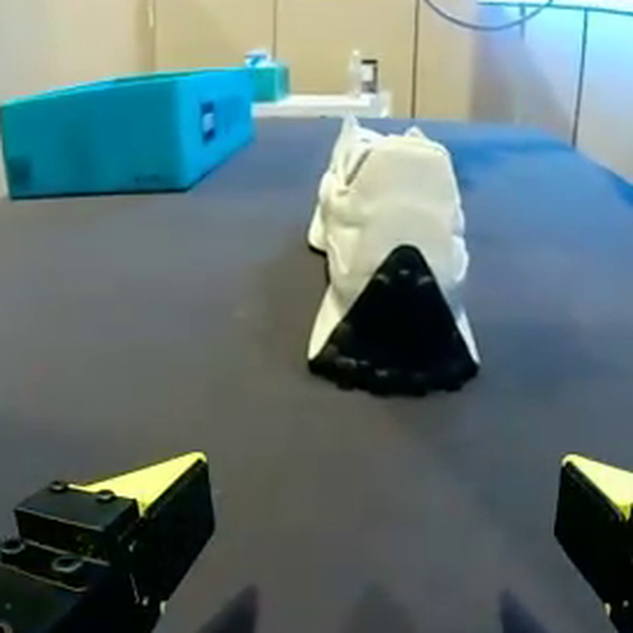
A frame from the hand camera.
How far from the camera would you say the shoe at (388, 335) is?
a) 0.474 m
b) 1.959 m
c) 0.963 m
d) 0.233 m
d) 0.233 m
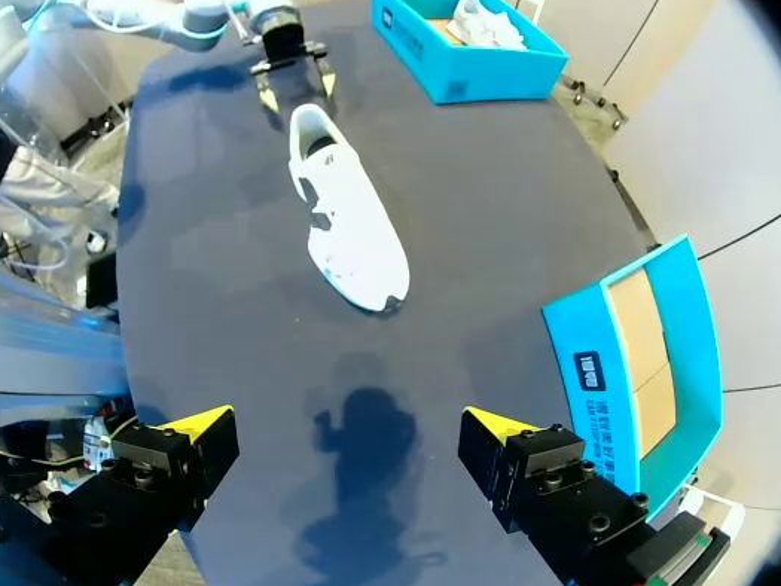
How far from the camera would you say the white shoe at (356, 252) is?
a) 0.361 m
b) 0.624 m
a) 0.361 m
